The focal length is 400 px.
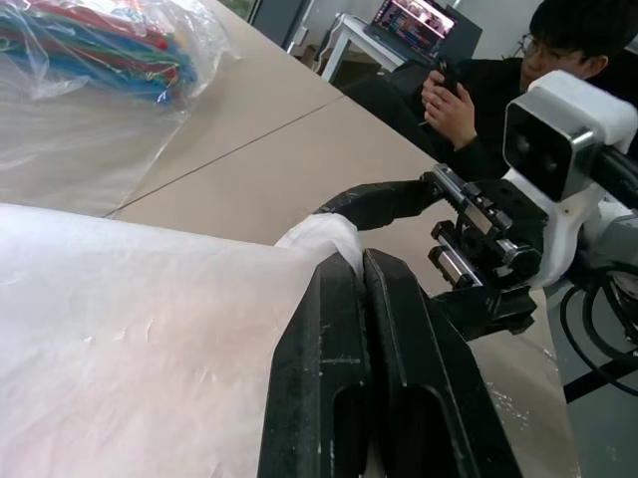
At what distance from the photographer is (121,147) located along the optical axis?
293 mm

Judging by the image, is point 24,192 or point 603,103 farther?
point 24,192

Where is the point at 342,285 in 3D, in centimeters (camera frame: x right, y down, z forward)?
(0.4, 0.9, 7.5)

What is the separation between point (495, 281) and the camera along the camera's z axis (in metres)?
0.183

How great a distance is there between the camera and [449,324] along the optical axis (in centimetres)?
6.8

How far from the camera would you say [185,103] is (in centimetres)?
37.1

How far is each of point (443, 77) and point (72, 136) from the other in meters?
0.829

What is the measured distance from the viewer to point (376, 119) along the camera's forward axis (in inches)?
24.92

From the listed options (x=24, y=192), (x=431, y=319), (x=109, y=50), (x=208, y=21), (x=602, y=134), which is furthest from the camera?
(x=208, y=21)

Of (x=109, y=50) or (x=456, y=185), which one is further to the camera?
(x=109, y=50)

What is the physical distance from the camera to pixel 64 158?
0.857ft

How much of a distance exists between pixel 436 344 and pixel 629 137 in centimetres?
15.1

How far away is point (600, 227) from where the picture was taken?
0.208 metres

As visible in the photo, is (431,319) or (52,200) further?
(52,200)

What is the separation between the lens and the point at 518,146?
181 mm

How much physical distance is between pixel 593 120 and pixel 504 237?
5.5cm

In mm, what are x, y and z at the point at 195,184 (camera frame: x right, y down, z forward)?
(-95, -43, 302)

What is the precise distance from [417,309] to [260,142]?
350mm

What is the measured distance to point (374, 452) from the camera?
6.1 centimetres

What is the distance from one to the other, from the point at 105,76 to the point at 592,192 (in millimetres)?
370

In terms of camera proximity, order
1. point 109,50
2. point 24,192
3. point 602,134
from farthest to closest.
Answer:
point 109,50, point 24,192, point 602,134

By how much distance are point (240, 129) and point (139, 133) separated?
0.106 metres

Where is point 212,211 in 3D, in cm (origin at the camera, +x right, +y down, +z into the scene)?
(-7.8, -2.1, 28.8)
